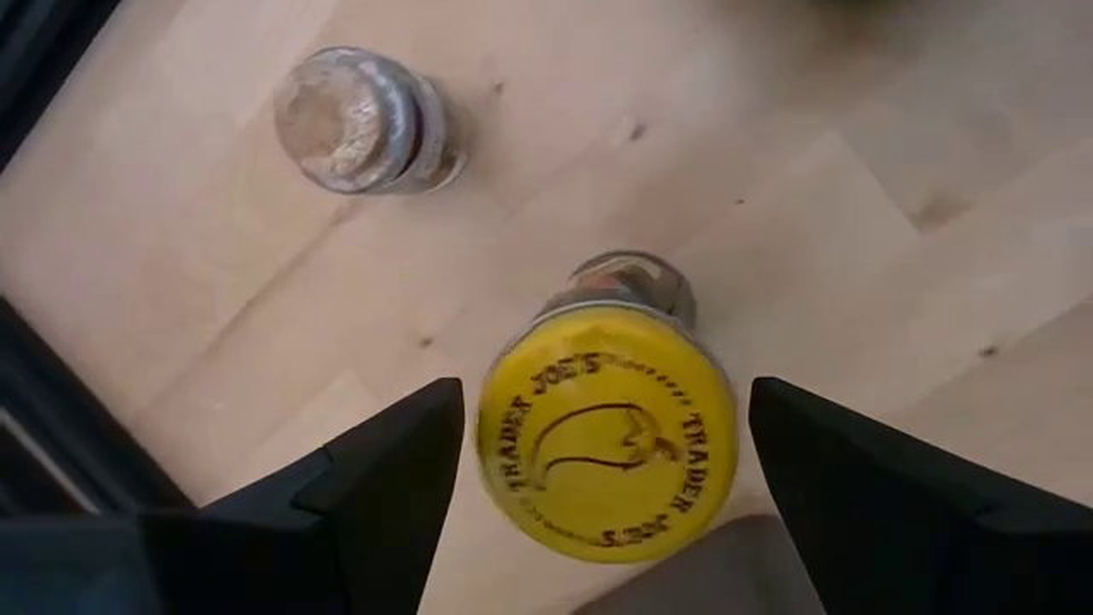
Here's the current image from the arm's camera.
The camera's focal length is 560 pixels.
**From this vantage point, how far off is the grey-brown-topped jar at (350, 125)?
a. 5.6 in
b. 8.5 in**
a. 5.6 in

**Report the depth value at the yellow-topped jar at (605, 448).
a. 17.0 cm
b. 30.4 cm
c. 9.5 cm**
c. 9.5 cm

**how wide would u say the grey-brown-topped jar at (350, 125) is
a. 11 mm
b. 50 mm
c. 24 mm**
b. 50 mm

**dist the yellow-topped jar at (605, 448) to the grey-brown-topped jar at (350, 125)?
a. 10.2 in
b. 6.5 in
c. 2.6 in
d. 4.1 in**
d. 4.1 in

